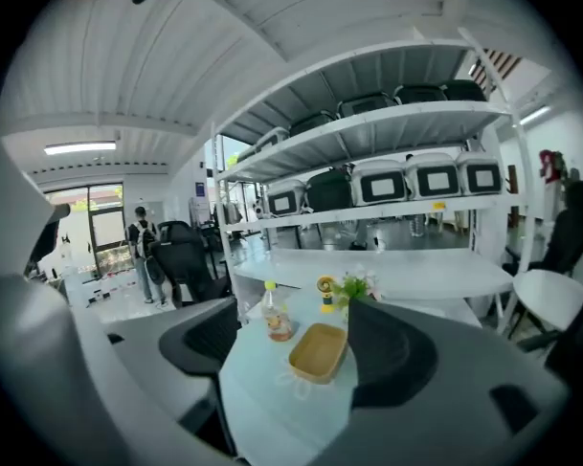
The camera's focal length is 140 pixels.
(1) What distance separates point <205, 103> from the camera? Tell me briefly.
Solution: 1.47 meters from the camera.
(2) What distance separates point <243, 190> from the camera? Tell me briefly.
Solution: 5.32 meters from the camera.
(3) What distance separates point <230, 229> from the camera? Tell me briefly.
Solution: 1.08 meters from the camera.
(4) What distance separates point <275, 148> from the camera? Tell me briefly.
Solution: 0.73 meters from the camera.
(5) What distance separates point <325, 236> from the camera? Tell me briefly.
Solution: 3.52 meters from the camera.
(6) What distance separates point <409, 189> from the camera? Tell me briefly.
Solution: 0.63 meters from the camera.
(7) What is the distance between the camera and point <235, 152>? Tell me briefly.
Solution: Roughly 4.56 meters from the viewpoint.
